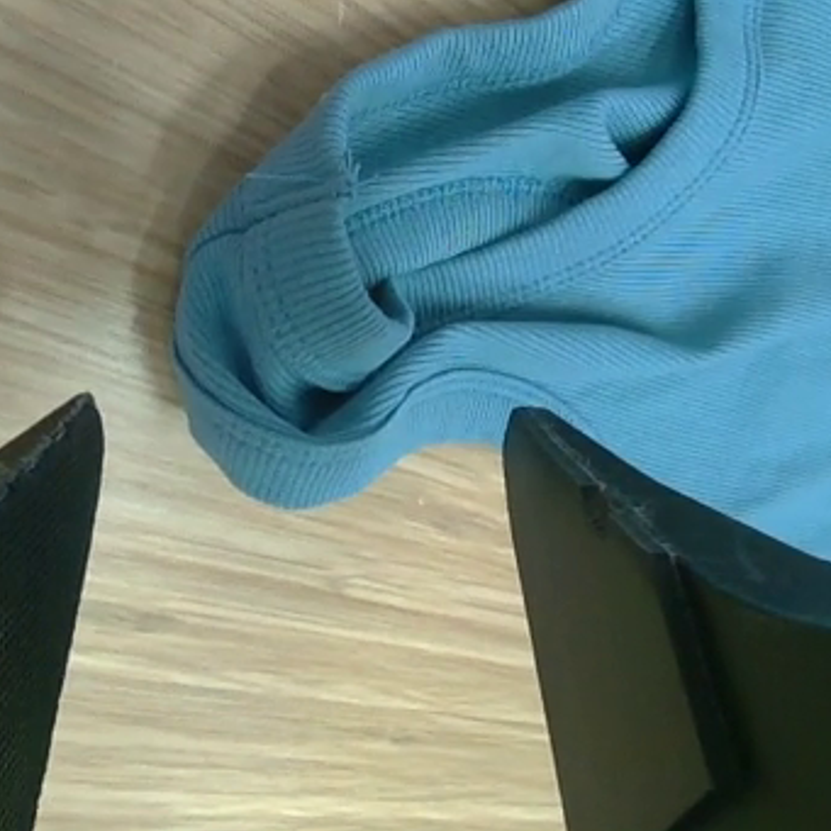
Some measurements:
Relative to the jaws, the side-to-side position of the ribbed teal cloth @ (x=754, y=210) is 11.3 cm to the right.
Along where the gripper points, the separation between its tips and the ribbed teal cloth @ (x=754, y=210) is 9.3 cm.
